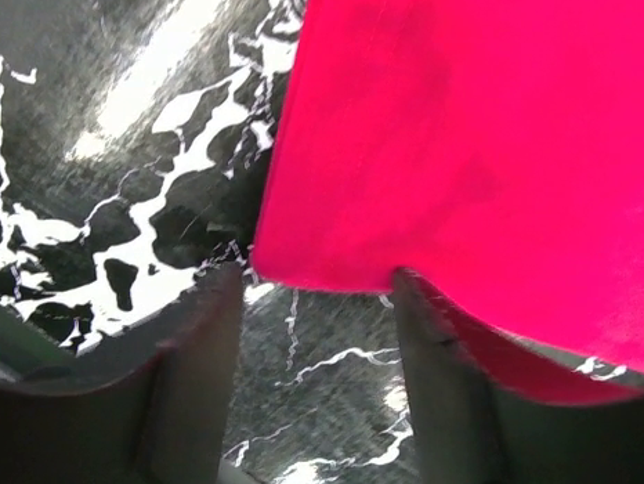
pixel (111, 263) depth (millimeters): 157
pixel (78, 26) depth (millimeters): 132
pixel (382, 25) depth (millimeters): 126
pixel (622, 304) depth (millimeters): 157
